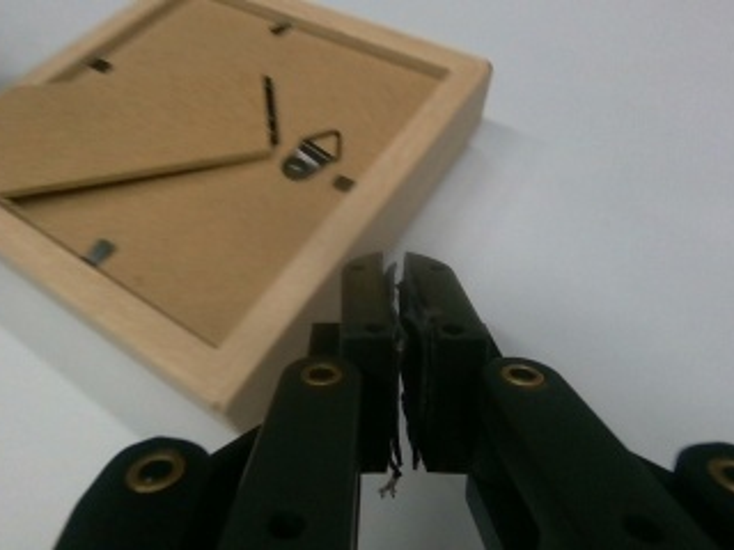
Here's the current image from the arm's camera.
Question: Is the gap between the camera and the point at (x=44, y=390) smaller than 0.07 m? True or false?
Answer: false

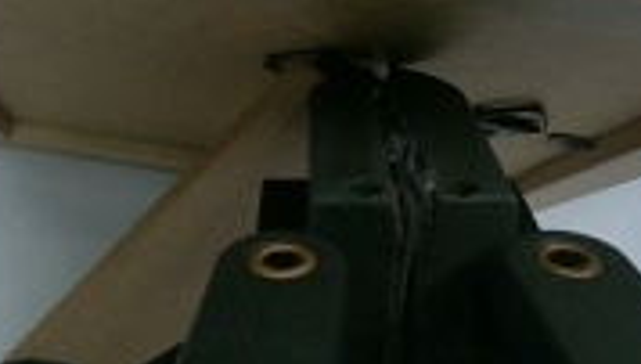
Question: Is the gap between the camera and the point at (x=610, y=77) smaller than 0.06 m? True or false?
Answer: false

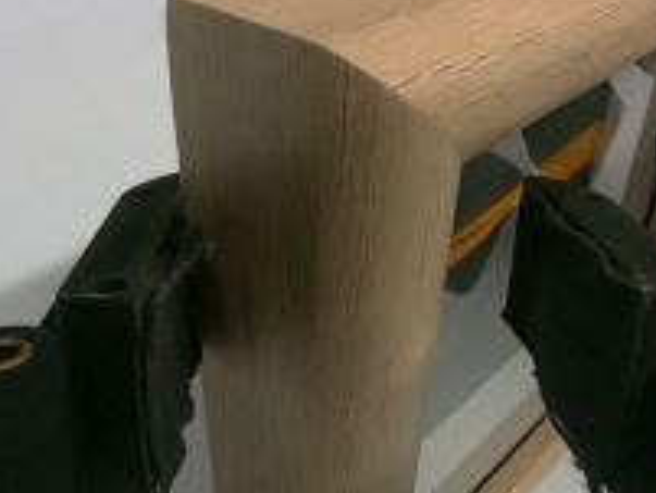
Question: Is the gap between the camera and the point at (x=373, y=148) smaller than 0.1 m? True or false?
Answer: true

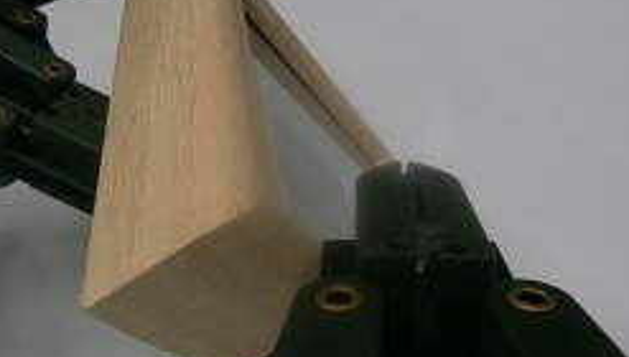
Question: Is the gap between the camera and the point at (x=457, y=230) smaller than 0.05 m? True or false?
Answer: false

